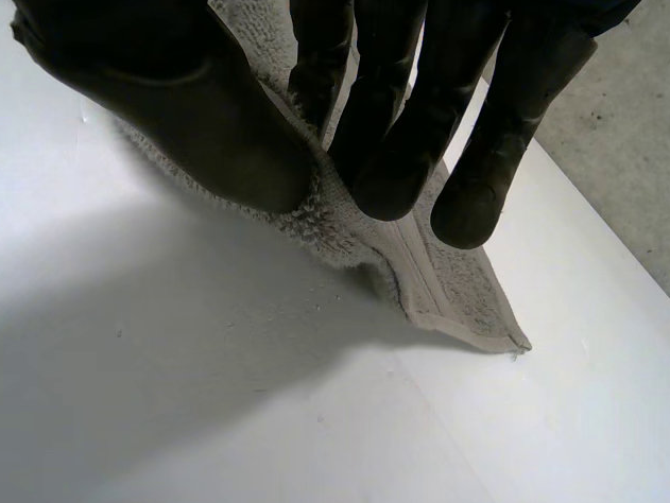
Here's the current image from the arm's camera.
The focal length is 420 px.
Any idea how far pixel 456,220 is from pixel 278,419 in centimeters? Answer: 8.5 cm
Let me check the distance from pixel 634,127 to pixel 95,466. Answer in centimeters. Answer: 67.4 cm
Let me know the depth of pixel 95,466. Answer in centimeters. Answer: 10.1 cm
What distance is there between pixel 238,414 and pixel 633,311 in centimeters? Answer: 45.8 cm
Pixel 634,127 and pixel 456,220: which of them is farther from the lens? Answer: Pixel 634,127
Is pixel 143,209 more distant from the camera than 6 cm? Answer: Yes
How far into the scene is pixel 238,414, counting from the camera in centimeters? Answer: 13.0 cm
